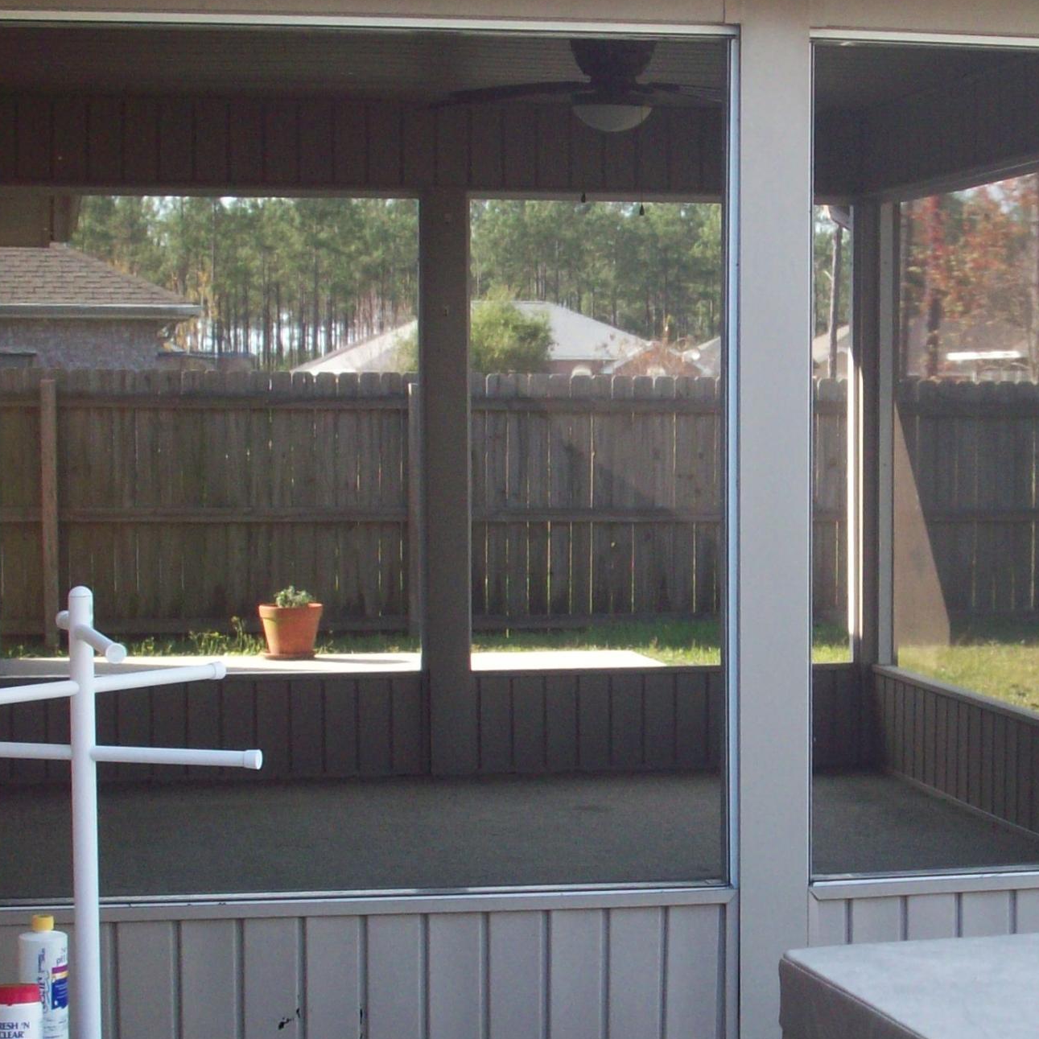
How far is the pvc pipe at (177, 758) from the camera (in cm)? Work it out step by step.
Endpoints: (92, 756), (263, 760)
Actual size ≈ 31.8 cm
Size in the image = √((263 - 92)² + (760 - 756)²) = 171 px
Focal length ≈ 2580 px
Distance = focal length · actual size / size in the image = 2580 · 31.8 / 171 = 479.8 cm
